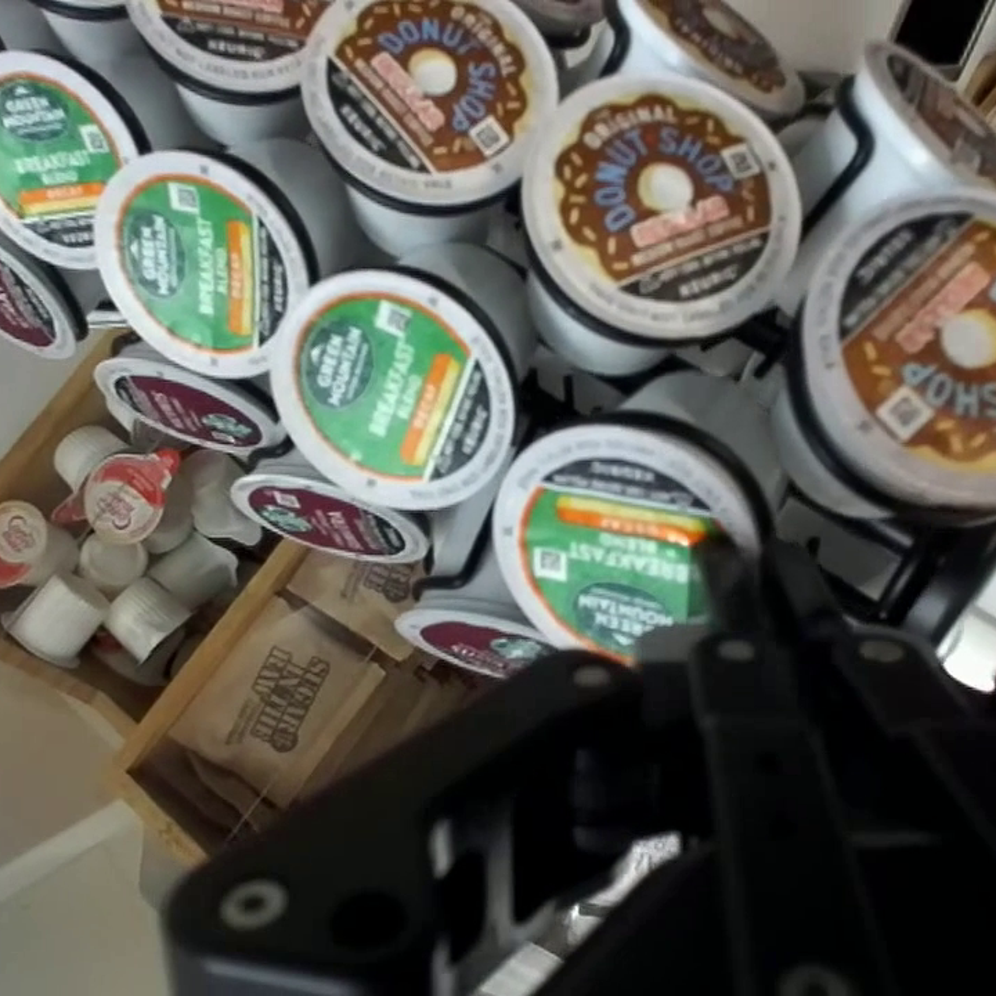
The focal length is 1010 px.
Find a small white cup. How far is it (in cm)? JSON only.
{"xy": [53, 624], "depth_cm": 40.3}
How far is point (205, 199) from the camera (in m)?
0.178
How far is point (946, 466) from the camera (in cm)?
14.9
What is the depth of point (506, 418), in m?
0.173
